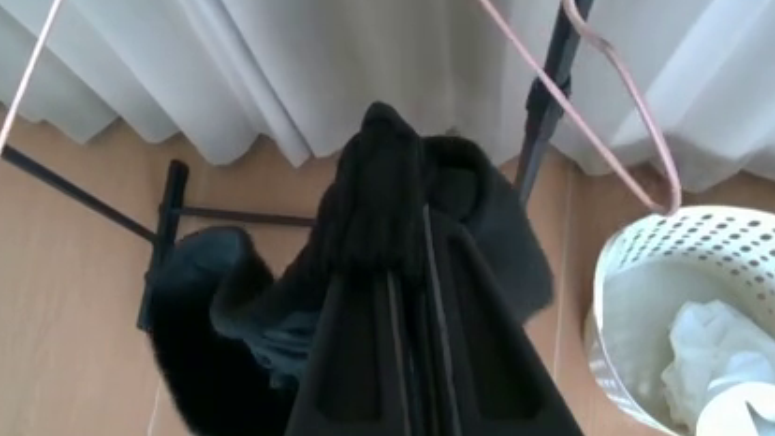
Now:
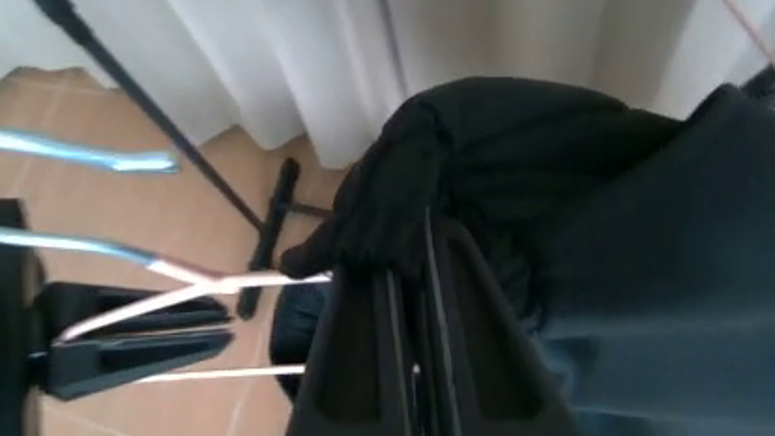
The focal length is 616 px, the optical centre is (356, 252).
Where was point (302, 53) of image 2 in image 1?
[155, 57]
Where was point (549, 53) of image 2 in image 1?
[398, 38]
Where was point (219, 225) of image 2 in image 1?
[113, 236]
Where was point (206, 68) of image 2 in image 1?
[69, 77]
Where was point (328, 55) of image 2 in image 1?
[185, 56]
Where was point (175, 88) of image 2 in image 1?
[42, 100]
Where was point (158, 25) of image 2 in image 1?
[4, 39]
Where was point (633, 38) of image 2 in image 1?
[474, 17]
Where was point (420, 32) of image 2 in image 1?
[264, 29]
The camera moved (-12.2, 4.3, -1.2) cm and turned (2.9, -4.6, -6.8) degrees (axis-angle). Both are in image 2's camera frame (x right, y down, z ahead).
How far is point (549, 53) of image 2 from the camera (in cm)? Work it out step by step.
Same point in image 1: (398, 38)
Lens distortion: small
With the camera's turn undone = (398, 38) rotated by (-2.9, 4.6, 6.8) degrees = (470, 80)
Disparity in x = 470 − 549 = -79 px
Pixels from centre = 470 − 356 = 114 px
Depth = (focal length × move right − pixels from centre × move ahead) / disparity = (616 × (-12.2) − 114 × (-1.2)) / (-79) = (-7515.2 − (-136.8)) / (-79) = -7378.4 / (-79) = 93.4 cm
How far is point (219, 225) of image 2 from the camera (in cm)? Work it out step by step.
Same point in image 1: (113, 236)
Lens distortion: small
With the camera's turn undone = (113, 236) rotated by (-2.9, 4.6, 6.8) degrees = (170, 242)
Disparity in x = 170 − 219 = -49 px
Pixels from centre = 170 − 356 = -186 px
Depth = (focal length × move right − pixels from centre × move ahead) / disparity = (616 × (-12.2) − (-186) × (-1.2)) / (-49) = (-7515.2 − 223.2) / (-49) = -7738.4 / (-49) = 157.9 cm
